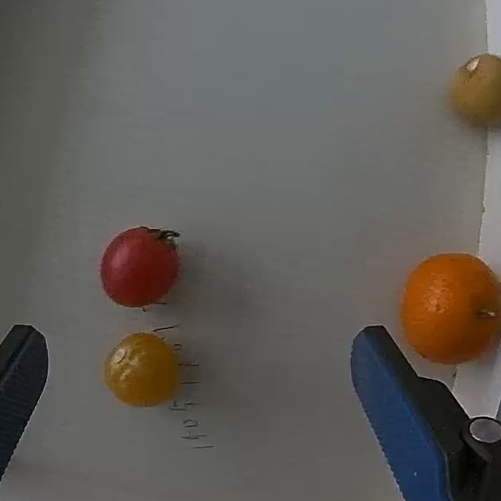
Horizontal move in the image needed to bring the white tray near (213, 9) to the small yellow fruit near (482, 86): right.
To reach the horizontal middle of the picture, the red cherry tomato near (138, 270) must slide right.
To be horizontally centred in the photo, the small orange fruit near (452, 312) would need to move left.
